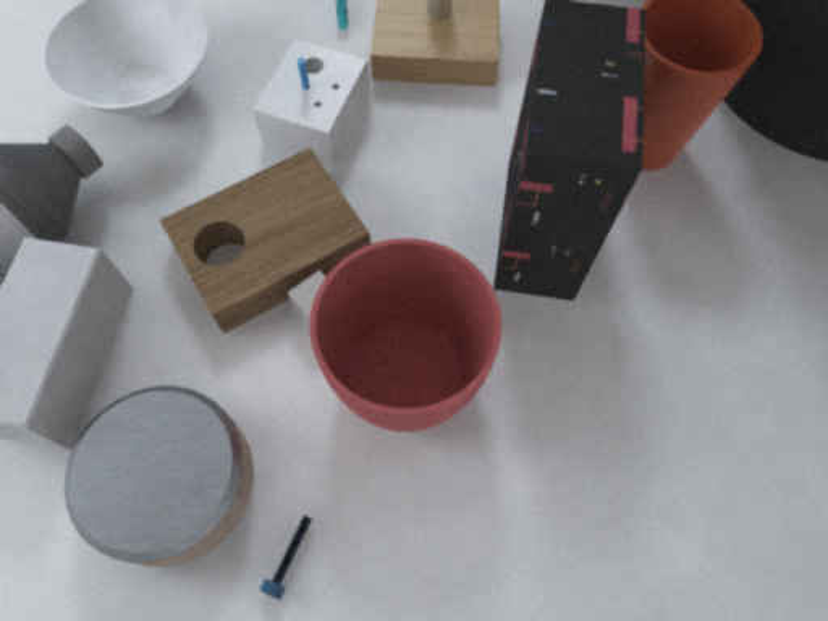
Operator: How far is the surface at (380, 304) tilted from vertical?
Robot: 14°.
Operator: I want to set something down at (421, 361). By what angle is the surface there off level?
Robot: 0°.
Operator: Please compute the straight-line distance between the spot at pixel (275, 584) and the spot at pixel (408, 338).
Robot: 14.5 cm.
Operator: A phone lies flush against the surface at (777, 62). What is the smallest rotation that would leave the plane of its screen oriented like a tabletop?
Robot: 81°.
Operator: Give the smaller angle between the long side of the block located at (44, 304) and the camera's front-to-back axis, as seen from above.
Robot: 8°.
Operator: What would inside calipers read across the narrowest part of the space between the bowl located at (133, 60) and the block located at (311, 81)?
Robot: 4.2 cm.
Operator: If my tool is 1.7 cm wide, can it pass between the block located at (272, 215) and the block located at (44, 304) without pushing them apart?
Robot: Yes.
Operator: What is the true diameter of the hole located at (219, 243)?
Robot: 2.9 cm.
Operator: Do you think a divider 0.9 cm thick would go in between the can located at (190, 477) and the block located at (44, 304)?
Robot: Yes.
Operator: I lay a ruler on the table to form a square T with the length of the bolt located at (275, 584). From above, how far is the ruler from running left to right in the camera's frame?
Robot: 23°.
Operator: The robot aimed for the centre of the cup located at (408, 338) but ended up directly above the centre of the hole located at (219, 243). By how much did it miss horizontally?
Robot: 12.7 cm.
